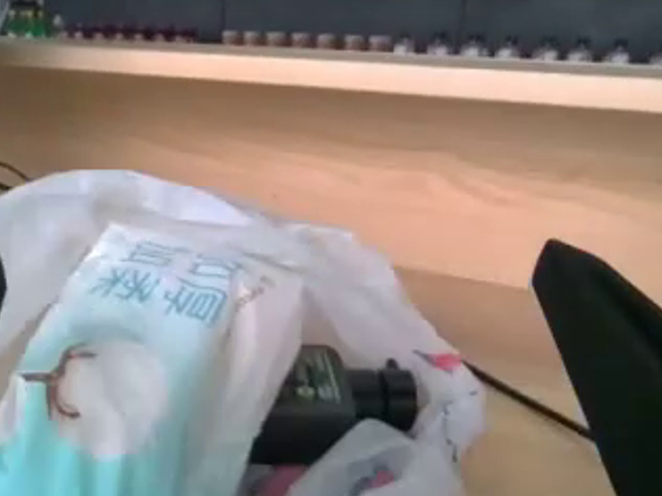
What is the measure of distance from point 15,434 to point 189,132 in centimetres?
48.9

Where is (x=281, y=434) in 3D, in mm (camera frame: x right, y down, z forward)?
(-23, 86, 310)

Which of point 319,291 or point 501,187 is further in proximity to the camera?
point 501,187

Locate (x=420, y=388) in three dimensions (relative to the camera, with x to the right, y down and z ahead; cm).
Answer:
(4.5, 7.3, 36.2)

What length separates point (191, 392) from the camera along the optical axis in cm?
21.3

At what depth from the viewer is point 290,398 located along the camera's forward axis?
0.318m

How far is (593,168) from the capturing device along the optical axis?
538mm

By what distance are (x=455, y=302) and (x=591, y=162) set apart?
0.140m

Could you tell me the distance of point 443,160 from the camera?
1.882 feet

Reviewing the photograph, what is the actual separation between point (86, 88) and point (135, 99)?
5.9 cm

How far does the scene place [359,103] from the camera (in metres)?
0.582

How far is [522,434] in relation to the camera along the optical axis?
39.2cm

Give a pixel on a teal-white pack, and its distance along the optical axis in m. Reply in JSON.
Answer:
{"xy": [114, 440], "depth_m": 0.188}

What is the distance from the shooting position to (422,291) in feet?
1.872

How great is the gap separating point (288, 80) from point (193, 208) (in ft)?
0.650

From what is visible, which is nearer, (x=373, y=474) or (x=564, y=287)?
(x=564, y=287)

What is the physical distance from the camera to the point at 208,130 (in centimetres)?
63.3

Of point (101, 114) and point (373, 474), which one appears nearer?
point (373, 474)

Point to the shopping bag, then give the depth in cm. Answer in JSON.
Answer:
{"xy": [382, 296], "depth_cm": 39.4}
